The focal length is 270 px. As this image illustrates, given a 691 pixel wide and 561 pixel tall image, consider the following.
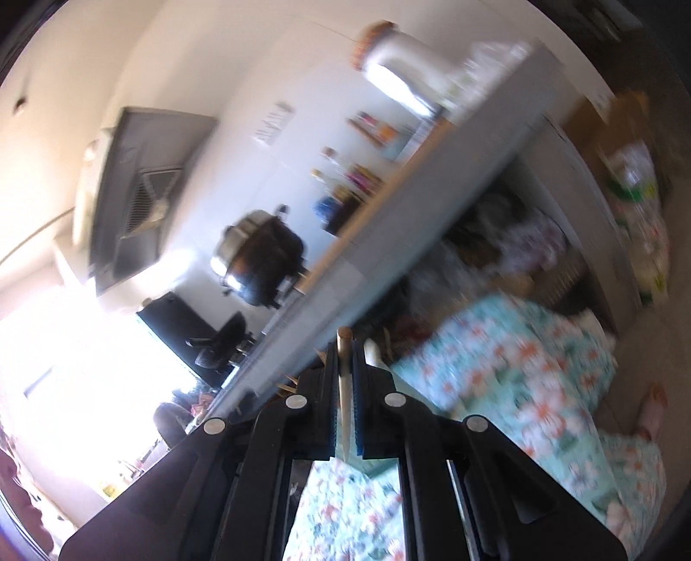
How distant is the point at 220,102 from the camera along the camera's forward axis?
893 mm

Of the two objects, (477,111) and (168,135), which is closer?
(477,111)

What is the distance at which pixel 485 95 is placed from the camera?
12.19 inches

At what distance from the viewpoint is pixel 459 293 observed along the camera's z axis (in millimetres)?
640

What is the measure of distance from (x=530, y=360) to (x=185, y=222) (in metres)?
1.450

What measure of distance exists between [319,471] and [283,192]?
38.49 inches

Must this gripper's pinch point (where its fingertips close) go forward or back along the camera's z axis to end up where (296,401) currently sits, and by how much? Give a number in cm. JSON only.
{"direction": "back", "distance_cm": 5.3}

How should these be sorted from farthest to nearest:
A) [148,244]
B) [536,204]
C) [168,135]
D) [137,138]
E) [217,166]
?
[148,244] > [217,166] > [168,135] > [137,138] > [536,204]

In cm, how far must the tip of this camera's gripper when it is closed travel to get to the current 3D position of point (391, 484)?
35.0

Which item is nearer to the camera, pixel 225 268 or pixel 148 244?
pixel 225 268

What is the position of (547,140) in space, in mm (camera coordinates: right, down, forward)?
(402, -284, 344)

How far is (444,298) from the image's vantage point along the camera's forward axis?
0.673 metres

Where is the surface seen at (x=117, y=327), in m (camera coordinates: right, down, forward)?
(-1.468, 0.276, 1.257)

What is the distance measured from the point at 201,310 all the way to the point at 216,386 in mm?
472

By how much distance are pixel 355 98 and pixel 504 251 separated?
29.41 inches

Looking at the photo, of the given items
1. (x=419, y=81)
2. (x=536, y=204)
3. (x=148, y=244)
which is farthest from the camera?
(x=148, y=244)

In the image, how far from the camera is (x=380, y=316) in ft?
3.129

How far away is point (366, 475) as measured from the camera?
39.7 cm

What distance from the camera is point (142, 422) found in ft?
4.078

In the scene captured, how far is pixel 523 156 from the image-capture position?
1.223 ft

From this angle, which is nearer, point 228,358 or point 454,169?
point 454,169

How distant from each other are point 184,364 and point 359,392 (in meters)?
1.339

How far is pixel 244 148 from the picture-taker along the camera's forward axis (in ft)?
3.186

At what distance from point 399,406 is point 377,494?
404mm

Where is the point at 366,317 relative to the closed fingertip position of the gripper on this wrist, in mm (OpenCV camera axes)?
(86, 83, 848)

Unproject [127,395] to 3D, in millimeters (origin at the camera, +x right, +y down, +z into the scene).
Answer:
(-1501, 767, 1276)

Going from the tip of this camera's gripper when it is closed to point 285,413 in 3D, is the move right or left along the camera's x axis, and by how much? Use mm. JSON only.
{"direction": "left", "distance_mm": 18}
